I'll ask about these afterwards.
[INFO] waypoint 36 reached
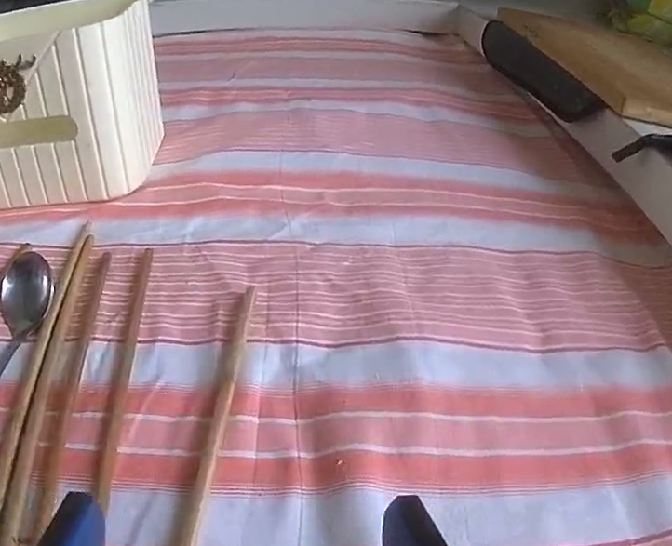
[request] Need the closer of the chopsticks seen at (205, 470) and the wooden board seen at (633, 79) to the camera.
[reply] the chopsticks
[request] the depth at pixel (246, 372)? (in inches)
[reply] ~10.0 inches
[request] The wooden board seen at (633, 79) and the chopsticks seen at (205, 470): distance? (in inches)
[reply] ~18.5 inches
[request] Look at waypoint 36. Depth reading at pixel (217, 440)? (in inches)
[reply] ~8.6 inches
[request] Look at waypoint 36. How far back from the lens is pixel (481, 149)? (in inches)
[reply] ~17.9 inches
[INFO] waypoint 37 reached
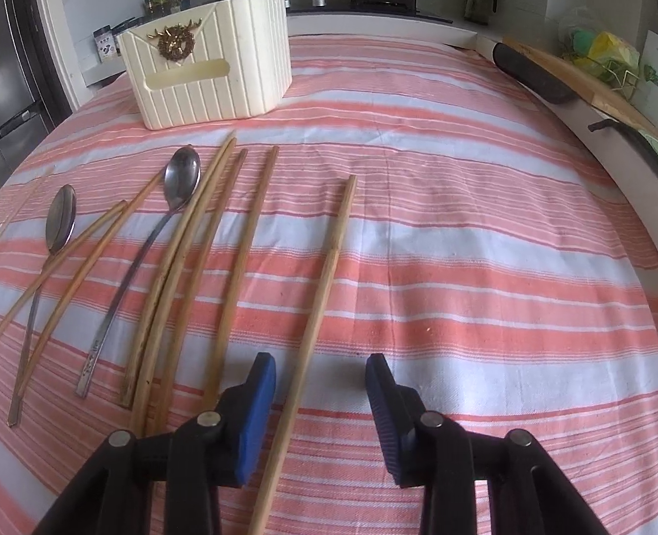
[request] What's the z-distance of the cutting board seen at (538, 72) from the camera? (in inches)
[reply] ~11.9 inches
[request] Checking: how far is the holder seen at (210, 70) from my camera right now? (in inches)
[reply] ~8.8 inches
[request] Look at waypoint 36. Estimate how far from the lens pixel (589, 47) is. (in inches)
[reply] ~20.4 inches
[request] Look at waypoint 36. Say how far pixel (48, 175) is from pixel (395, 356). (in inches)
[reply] ~10.2 inches
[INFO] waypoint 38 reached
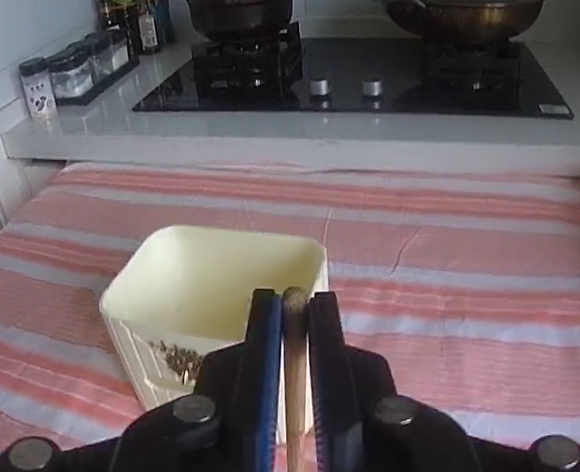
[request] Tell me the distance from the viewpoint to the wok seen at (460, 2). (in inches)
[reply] ~29.7 inches
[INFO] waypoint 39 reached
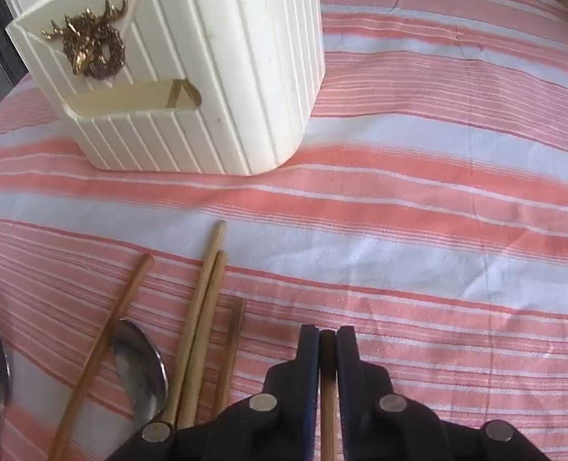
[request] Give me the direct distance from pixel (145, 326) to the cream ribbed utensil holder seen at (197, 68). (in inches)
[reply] ~4.6 inches
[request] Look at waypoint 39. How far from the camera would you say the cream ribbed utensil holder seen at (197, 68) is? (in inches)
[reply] ~5.1 inches
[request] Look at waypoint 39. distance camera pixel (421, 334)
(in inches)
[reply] ~5.0 inches
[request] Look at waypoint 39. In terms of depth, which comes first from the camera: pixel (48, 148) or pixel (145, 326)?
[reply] pixel (145, 326)
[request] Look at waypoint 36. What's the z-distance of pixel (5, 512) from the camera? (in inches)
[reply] ~7.1 inches
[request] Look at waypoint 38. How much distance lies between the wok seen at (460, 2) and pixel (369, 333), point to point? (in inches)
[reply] ~21.9 inches
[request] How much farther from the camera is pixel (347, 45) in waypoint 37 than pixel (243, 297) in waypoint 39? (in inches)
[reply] 12.3 inches
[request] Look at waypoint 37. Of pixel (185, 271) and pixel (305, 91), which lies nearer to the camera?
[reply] pixel (185, 271)
